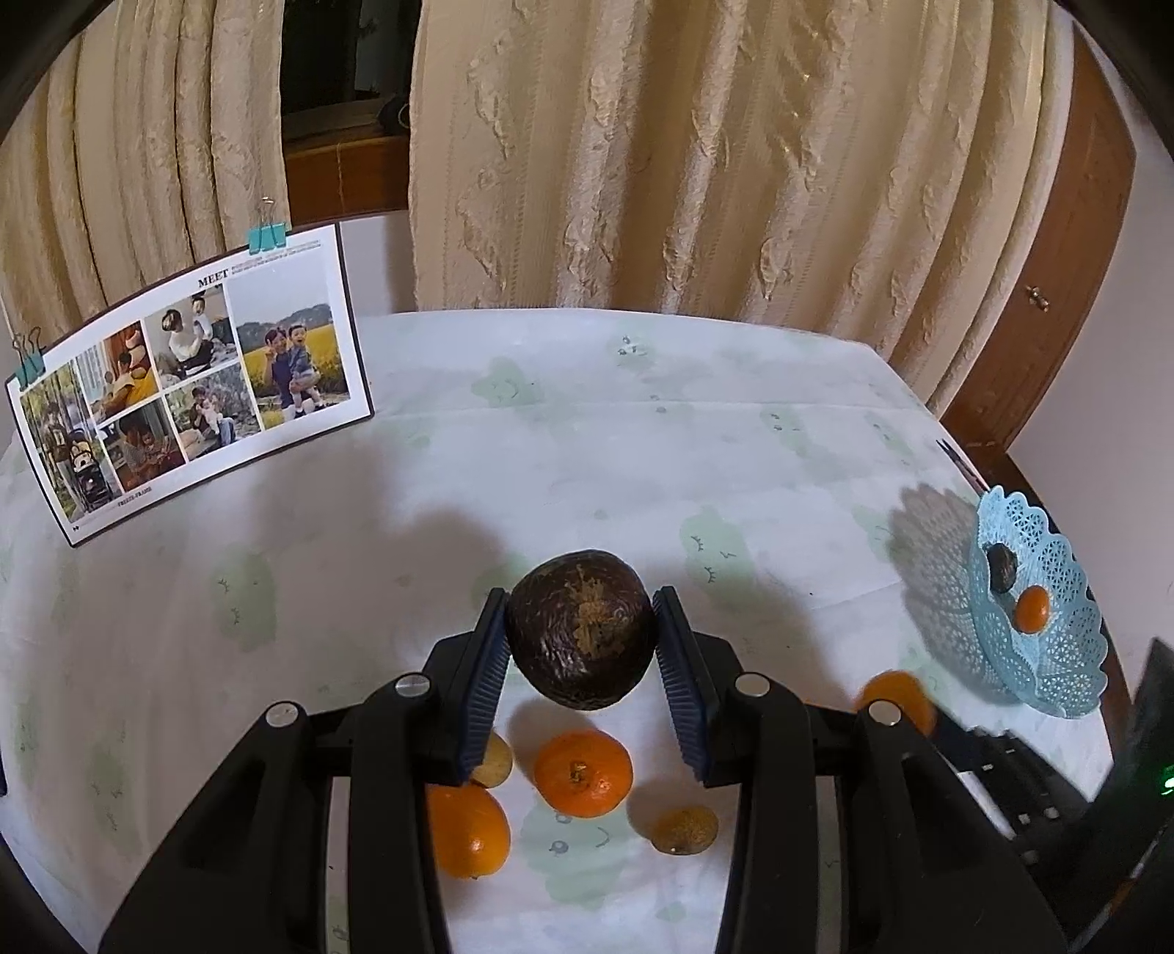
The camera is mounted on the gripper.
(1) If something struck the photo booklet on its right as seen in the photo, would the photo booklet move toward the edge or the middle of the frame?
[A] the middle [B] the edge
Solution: B
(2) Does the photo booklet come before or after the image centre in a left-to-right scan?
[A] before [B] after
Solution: A
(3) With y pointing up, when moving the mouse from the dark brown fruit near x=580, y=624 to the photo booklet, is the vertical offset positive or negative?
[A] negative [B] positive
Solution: B
